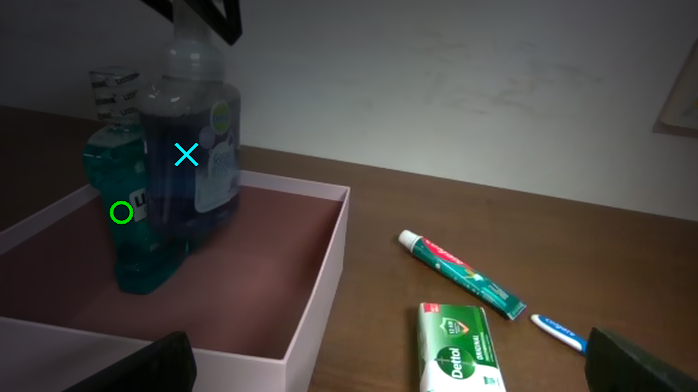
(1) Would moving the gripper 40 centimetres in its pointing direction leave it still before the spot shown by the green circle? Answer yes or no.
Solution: No.
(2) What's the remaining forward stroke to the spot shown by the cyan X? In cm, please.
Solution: 17.5 centimetres.
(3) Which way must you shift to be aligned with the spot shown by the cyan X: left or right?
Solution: Left.
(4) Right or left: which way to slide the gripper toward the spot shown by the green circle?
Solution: Left.
